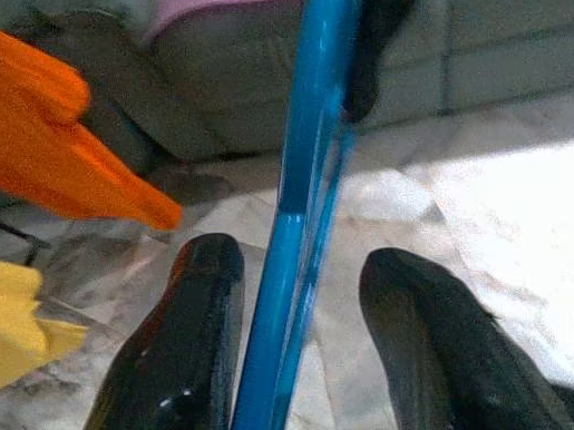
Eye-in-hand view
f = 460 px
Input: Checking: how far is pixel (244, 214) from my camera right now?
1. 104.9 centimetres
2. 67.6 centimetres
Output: 1. 104.9 centimetres
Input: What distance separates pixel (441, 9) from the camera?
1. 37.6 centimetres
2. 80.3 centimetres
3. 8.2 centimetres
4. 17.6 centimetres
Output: 2. 80.3 centimetres
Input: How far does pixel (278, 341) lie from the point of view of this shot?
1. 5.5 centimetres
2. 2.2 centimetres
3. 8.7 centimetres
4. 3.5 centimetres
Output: 3. 8.7 centimetres
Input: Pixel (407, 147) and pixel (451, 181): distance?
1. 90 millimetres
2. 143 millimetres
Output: 2. 143 millimetres
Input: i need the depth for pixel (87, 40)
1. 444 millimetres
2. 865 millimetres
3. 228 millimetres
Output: 2. 865 millimetres
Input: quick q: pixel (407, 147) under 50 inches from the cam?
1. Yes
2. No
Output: 1. Yes
